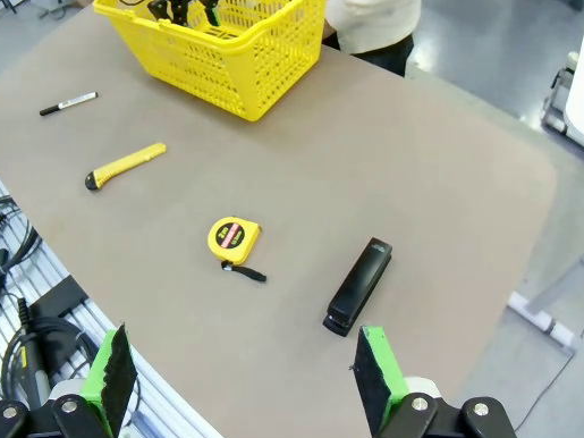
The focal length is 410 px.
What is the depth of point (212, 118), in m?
0.673
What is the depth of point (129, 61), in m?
0.817
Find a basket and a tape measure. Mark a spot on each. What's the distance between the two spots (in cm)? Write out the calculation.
Basket: pixel (243, 62), depth ≈ 51.0 cm
Tape measure: pixel (233, 235), depth ≈ 53.0 cm
Gap across the image ≈ 22.3 cm
Depth gap = 53.0 - 51.0 = 2.0 cm
Distance = sqrt(gap across the image^2 + depth gap^2) = sqrt(22.3^2 + 2.0^2) = 22.4 cm
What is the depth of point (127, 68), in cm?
80.3
